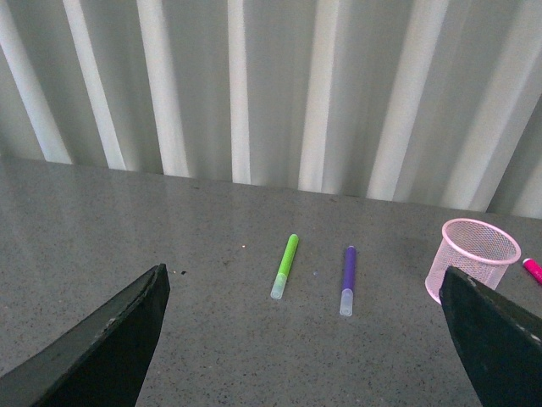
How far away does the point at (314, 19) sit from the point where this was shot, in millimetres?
546
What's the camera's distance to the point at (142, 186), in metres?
0.703
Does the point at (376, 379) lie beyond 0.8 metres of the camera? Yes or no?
No.
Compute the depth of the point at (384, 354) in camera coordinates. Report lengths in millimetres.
387
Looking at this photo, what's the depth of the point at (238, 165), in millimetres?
712
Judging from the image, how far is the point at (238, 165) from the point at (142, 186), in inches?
8.0
